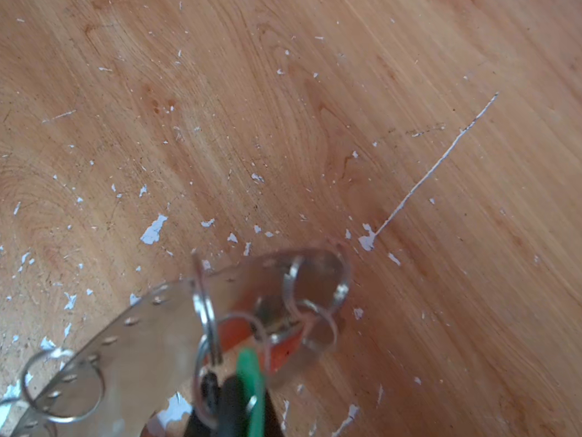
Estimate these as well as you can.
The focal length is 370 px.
- point (170, 96) observed depth (mm): 241
- point (441, 413) observed depth (mm): 252
- point (83, 255) observed depth (mm): 204
- point (276, 225) observed depth (mm): 245
- point (441, 195) observed depth (mm): 290
